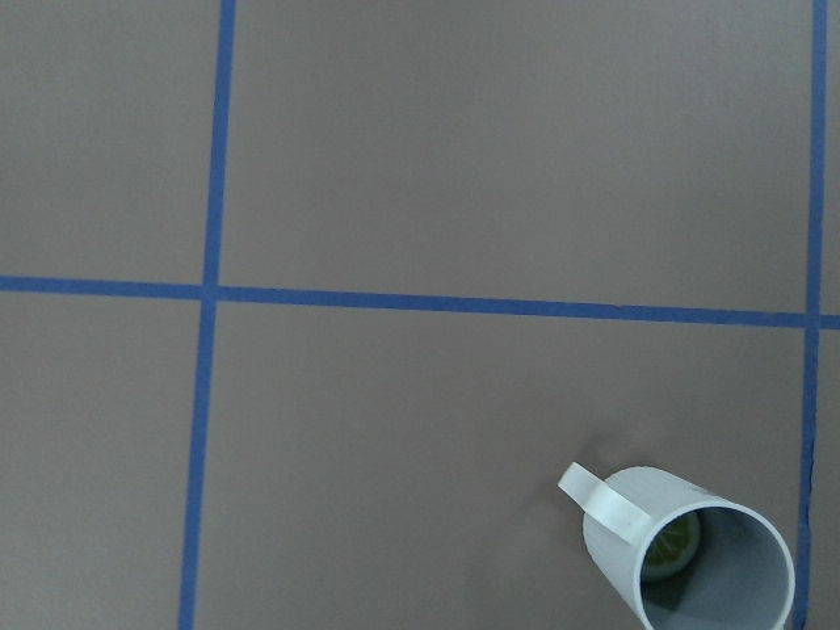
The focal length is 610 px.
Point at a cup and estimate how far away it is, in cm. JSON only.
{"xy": [733, 584], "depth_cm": 36.1}
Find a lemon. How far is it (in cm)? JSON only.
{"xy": [672, 550], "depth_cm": 39.4}
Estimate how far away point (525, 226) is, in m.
0.405
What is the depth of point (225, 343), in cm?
39.5
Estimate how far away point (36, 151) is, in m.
0.393
